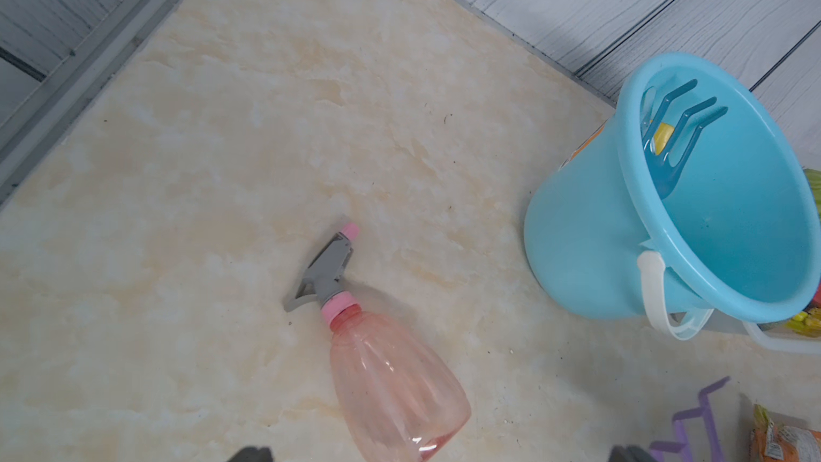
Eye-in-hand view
Compute the distance from the fingertips to the spray bottle at [393, 391]. Approx. 6.3 inches.
